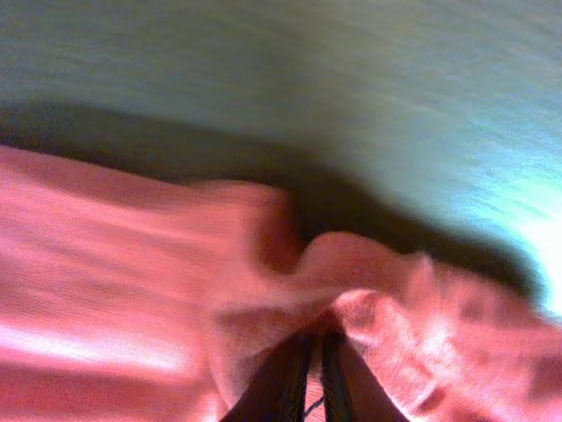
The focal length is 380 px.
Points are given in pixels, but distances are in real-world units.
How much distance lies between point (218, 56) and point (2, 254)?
73 millimetres

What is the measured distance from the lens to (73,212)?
3.54 inches

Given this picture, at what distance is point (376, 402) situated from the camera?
58 millimetres

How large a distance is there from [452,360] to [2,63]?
0.118 m

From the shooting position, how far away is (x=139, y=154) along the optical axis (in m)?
0.086

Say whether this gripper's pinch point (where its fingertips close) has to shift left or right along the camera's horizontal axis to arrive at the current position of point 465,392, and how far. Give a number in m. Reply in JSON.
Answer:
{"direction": "right", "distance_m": 0.037}

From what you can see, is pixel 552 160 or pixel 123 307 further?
pixel 123 307

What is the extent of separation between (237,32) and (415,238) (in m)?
0.056

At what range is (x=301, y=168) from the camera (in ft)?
0.264

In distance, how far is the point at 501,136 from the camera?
0.232 ft

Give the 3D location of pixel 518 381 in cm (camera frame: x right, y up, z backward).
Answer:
(5.6, -4.0, -8.5)

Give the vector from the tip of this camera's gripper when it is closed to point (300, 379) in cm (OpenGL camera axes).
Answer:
(-0.4, 0.2, 2.2)

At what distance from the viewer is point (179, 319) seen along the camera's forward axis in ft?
0.322

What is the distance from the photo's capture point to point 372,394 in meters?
0.061

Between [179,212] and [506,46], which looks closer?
[506,46]

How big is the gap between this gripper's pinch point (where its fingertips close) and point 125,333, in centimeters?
4.9

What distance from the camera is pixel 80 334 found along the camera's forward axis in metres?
0.104

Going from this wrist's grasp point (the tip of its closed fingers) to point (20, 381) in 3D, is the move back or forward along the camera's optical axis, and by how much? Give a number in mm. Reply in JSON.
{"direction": "forward", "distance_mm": 21}

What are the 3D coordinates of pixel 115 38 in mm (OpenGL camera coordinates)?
(-32, 34, -77)

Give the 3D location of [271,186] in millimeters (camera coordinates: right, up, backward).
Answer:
(-2, 5, -83)

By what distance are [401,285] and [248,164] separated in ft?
0.138

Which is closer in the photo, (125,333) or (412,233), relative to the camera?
(412,233)

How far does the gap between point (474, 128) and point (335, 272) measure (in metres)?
0.041

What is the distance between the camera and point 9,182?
0.090m

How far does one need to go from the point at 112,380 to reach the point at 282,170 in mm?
79
